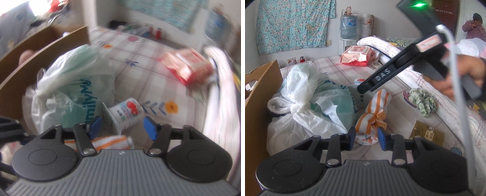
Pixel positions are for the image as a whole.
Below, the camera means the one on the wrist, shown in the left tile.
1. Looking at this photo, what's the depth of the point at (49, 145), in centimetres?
6 centimetres
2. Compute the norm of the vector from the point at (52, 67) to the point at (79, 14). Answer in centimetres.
190 centimetres
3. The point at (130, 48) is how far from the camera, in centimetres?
43 centimetres
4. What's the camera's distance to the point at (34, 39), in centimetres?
35 centimetres
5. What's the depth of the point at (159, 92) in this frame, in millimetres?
286 millimetres
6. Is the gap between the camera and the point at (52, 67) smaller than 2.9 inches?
No
